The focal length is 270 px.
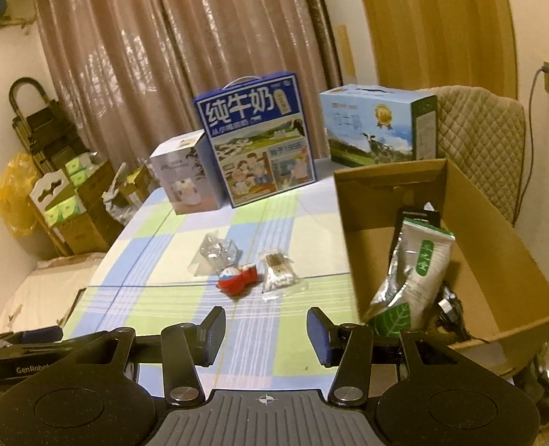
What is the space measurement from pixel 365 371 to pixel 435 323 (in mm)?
321

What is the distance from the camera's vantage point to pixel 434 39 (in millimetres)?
558

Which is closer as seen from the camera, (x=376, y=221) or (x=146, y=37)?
(x=376, y=221)

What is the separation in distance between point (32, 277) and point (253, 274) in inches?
66.78

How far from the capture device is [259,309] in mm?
425

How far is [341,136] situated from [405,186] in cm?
30.4

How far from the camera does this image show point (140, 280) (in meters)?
0.550

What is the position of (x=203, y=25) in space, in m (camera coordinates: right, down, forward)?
(-0.391, -1.146, 1.281)

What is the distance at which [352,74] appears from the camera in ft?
3.206

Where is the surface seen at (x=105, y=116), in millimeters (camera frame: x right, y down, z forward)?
(-1165, -774, 1599)

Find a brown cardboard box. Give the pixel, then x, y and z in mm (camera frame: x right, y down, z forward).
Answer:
(497,264), at (302, 48, 287)

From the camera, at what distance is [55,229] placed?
1212 millimetres

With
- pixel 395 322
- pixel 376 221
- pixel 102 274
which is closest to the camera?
pixel 395 322

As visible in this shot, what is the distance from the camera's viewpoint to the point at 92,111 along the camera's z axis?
1587mm

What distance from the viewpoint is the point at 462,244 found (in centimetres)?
40.0

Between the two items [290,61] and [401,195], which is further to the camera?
[290,61]

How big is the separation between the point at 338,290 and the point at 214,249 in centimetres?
22.0

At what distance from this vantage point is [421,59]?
602mm
